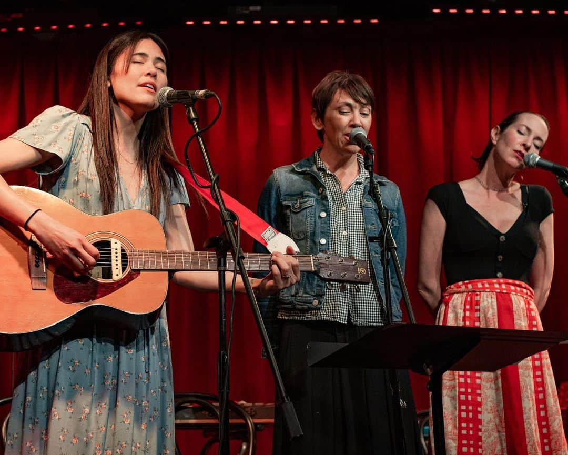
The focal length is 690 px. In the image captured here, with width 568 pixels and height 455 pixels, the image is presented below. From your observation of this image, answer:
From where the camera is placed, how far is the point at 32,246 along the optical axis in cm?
231

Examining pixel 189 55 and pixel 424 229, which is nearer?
pixel 424 229

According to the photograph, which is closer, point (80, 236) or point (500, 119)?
point (80, 236)

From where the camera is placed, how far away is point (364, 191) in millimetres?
3283

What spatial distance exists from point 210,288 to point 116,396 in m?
0.58

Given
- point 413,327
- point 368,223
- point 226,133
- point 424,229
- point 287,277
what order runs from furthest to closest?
point 226,133 → point 424,229 → point 368,223 → point 287,277 → point 413,327

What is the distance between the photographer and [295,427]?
1.88 meters

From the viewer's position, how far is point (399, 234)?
3387mm

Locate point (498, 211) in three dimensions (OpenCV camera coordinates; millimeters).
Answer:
(1168, -86, 3760)

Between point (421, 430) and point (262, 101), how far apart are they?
239 centimetres

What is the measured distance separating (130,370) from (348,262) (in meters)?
0.96

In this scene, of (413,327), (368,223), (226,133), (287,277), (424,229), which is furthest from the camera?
(226,133)

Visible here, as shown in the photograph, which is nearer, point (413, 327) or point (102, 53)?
point (413, 327)

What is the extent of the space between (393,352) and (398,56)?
3118 millimetres

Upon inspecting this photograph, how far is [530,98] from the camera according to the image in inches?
188

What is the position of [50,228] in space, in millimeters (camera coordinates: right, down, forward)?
(-763, 3, 2262)

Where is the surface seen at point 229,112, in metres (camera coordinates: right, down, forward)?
(-0.37, -0.79, 4.75)

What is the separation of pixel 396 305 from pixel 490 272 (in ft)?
2.49

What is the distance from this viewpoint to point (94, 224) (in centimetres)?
242

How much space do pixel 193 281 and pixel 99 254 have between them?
517mm

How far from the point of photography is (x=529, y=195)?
3828mm

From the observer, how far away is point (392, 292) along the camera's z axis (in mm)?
3127

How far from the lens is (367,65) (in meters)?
4.79
